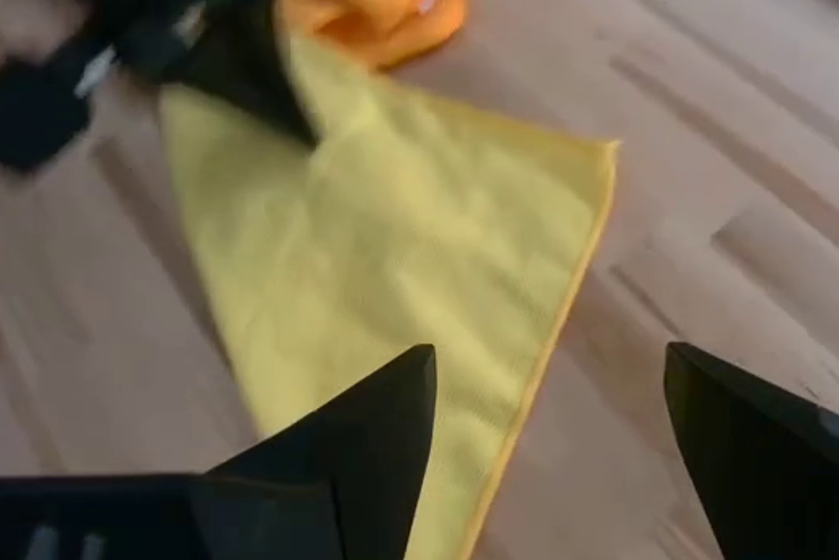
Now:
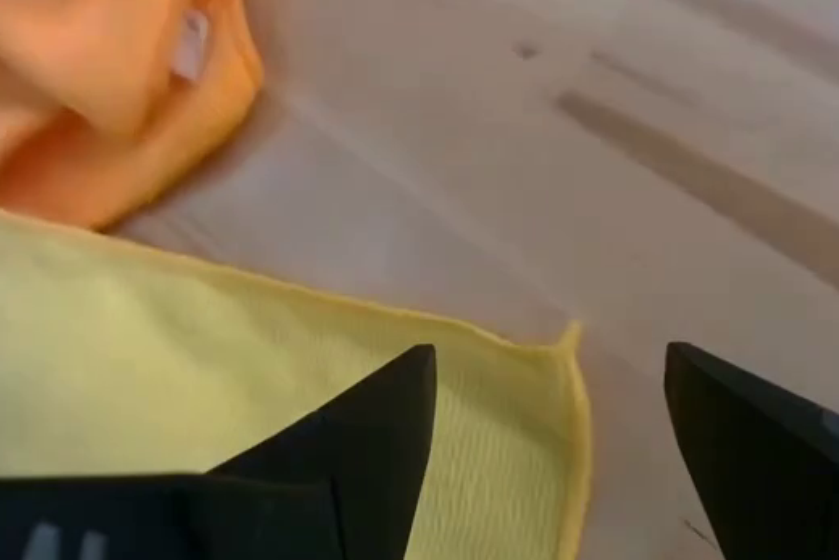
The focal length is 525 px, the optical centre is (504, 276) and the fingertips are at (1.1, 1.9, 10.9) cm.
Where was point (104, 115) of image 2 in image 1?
[379, 18]
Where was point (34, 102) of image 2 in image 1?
[341, 3]
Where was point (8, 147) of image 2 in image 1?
[321, 22]
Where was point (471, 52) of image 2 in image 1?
[572, 32]
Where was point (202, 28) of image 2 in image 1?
out of view
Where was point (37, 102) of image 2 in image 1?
[343, 4]
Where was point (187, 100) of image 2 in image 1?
[422, 22]
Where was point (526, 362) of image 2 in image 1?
[585, 150]
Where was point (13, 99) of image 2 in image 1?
out of view
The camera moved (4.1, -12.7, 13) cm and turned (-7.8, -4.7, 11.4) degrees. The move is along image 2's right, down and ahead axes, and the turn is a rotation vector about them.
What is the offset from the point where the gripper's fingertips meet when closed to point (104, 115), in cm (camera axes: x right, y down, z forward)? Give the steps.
Match in image 1: (379, 18)
Lens distortion: small
With the camera's turn undone = (379, 18) rotated by (7.8, 4.7, -11.4) degrees = (358, -42)
Disparity in x = 358 - 104 = 254 px
Pixels from centre = 358 - 504 = -146 px
Depth = (focal length * move right - pixels from centre * move ahead) / disparity = (525 * 4.1 - (-146) * 13) / 254 = (2152.5 - (-1898)) / 254 = 4050.5 / 254 = 15.9 cm
Right of the camera: about -12.3 cm
Down from the camera: about -4.9 cm
From the fingertips = (right, down, depth) - fingertips = (-12.3, -4.9, 15.9) - (1.1, 1.9, 10.9) = (-13.4, -6.8, 5.0) cm
Between the fingers? no
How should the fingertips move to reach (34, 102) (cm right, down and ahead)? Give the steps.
Match in image 1: (341, 3)
Lens distortion: small
With the camera's turn undone = (341, 3) rotated by (7.8, 4.7, -11.4) degrees = (316, -49)
Disparity in x = 316 - 34 = 282 px
Pixels from centre = 316 - 504 = -188 px
Depth = (focal length * move right - pixels from centre * move ahead) / disparity = (525 * 4.1 - (-188) * 13) / 282 = (2152.5 - (-2444)) / 282 = 4596.5 / 282 = 16.3 cm
Right of the camera: about -14.8 cm
Down from the camera: about -5.5 cm
From the fingertips = (right, down, depth) - fingertips = (-14.8, -5.5, 16.3) - (1.1, 1.9, 10.9) = (-15.9, -7.4, 5.4) cm
Between the fingers? no
